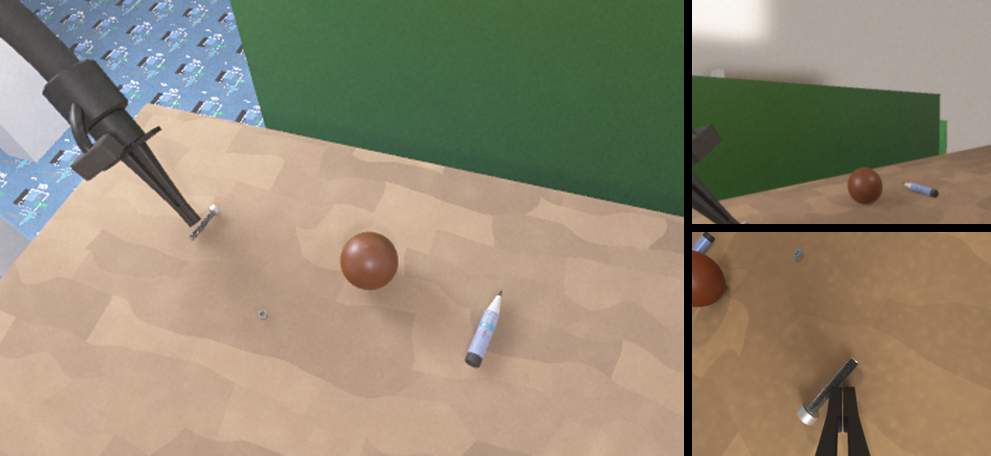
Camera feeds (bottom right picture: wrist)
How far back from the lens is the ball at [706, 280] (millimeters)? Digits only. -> 217
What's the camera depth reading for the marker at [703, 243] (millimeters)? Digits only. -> 326
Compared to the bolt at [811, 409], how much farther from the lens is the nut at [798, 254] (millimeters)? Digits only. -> 75
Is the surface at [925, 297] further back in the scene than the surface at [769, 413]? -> no
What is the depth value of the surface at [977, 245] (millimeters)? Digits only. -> 128
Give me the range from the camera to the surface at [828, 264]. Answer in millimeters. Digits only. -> 187
